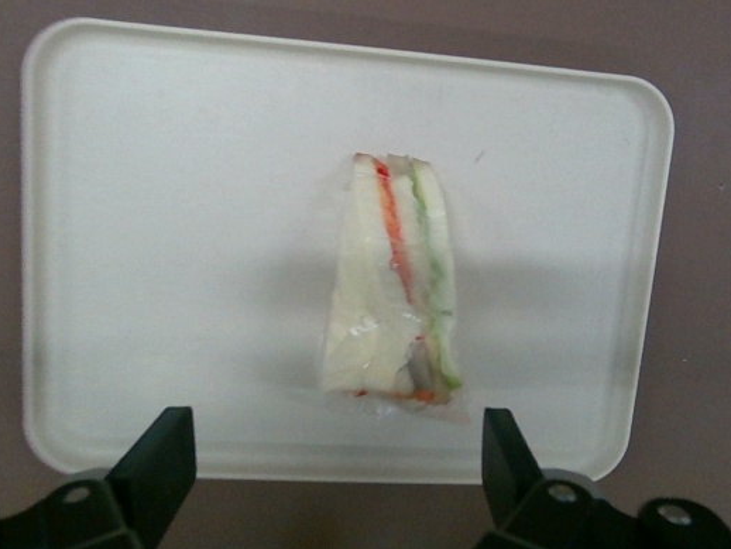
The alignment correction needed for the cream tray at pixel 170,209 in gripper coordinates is 4.4 in to the left and 1.8 in up.
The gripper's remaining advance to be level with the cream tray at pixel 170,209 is 6.5 in.
